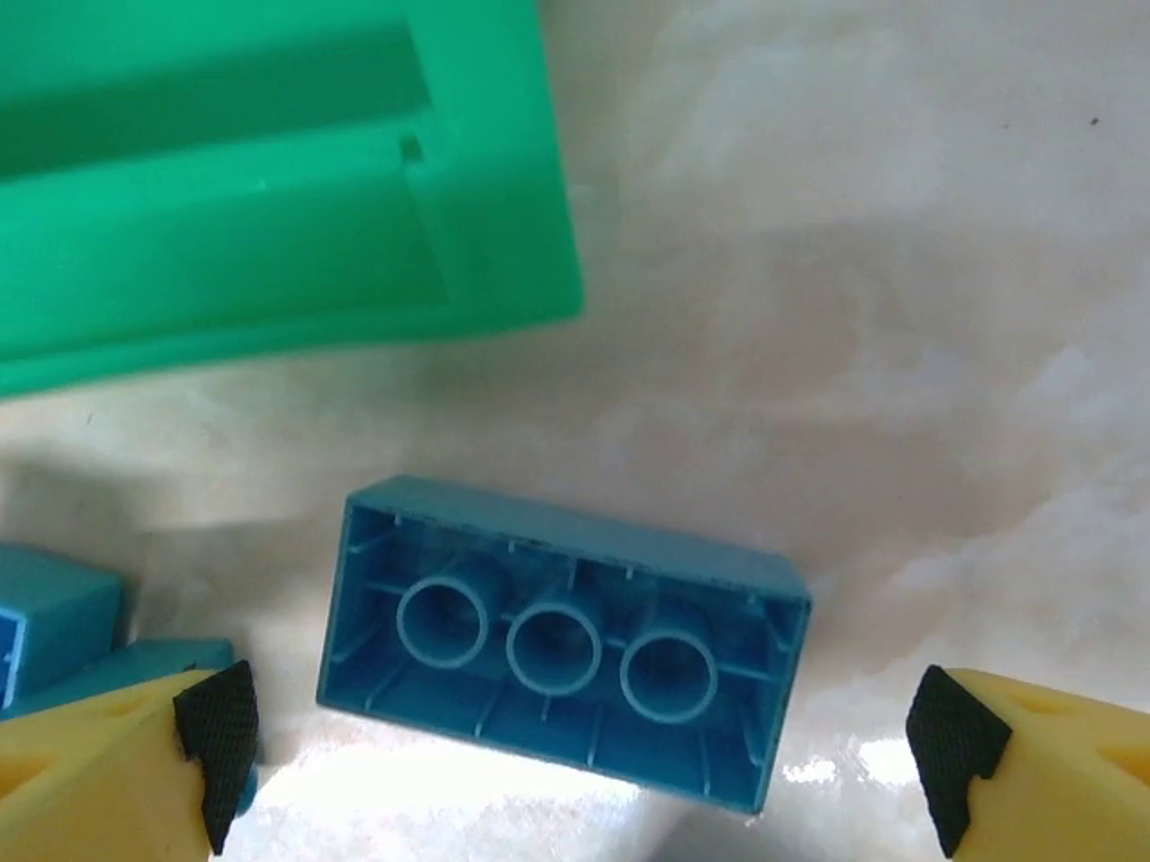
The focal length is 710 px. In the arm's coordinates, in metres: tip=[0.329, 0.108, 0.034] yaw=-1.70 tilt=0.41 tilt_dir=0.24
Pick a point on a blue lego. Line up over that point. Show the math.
Blue lego: at (620, 650)
Where the gripper would land: (585, 687)
Error right in the picture ≈ 0.004 m
Error up in the picture ≈ 0.002 m
Picture right, in the arm's axes = (cos(yaw), sin(yaw)) = (cos(-1.70), sin(-1.70)) = (-0.129, -0.992)
Picture up, in the arm's axes = (-sin(yaw), cos(yaw)) = (0.992, -0.129)
Move = error right × picture right + error up × picture up = 0.004 × (-0.129, -0.992) + 0.002 × (0.992, -0.129) = (0.001, -0.004) m
Target = tip + move = (0.329, 0.108) + (0.001, -0.004) = (0.330, 0.104) m
Distance to move = √(0.001² + (-0.004)²) = 0.004 m
Already lined up (within 0.02 m)? 0.004 < 0.02, so yes
